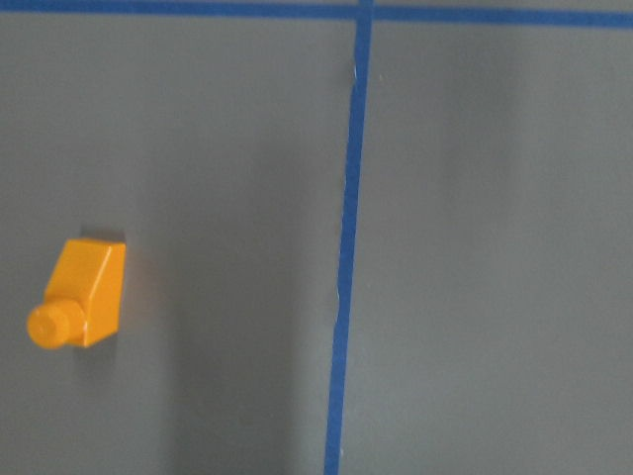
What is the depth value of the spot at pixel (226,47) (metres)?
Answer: 0.298 metres
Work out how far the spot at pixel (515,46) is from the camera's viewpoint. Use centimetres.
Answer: 28.5 centimetres
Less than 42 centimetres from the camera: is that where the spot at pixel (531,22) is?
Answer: yes
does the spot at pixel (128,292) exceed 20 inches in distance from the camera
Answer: no
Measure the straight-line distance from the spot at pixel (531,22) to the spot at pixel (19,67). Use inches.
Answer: 13.3 inches
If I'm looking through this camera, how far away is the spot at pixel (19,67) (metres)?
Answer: 0.309 metres
